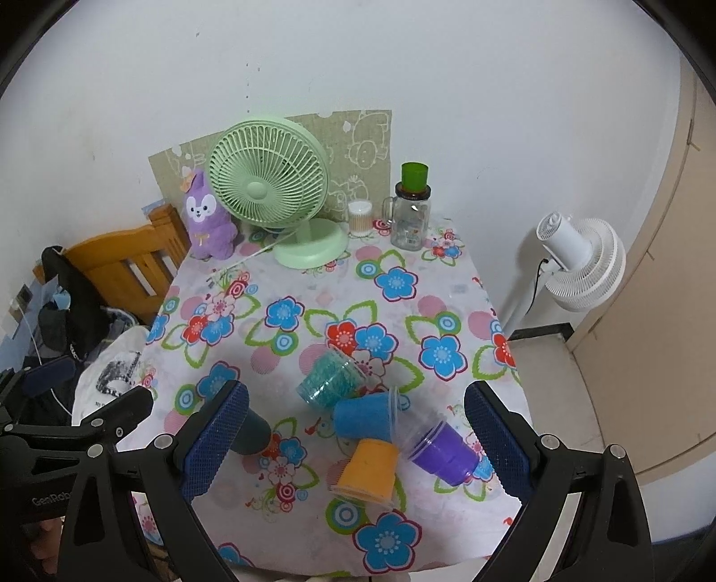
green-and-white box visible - Nope
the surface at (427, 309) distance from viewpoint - 19.3 inches
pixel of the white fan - (577, 264)
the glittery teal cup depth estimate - 13.8 inches
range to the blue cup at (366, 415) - 12.4 inches
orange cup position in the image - (369, 470)
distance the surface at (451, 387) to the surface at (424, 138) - 20.7 inches
